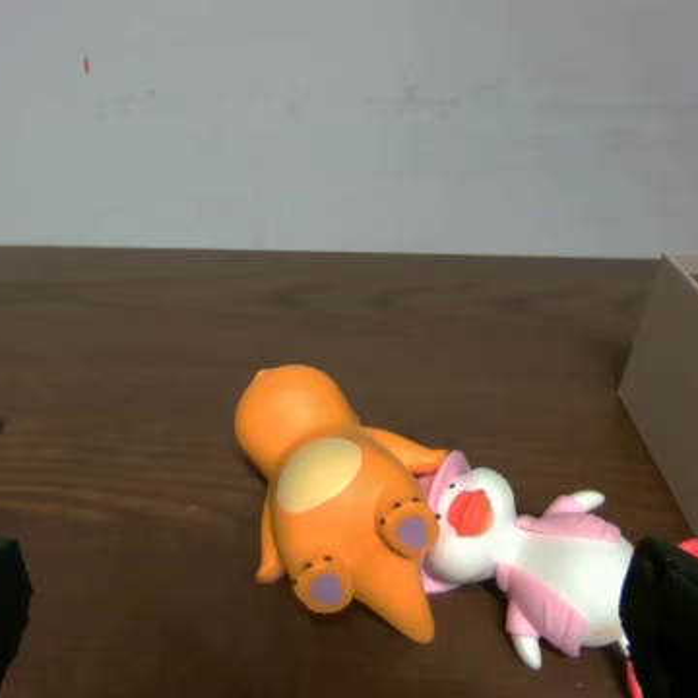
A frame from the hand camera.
> Is more or less of the white duck toy at <553, 555> found on the photo's right half than on its left half?
more
> Someone behind the camera is looking at the white duck toy at <553, 555>. Which way should they turn their head to see the orange toy at <351, 532>, left or right?
left
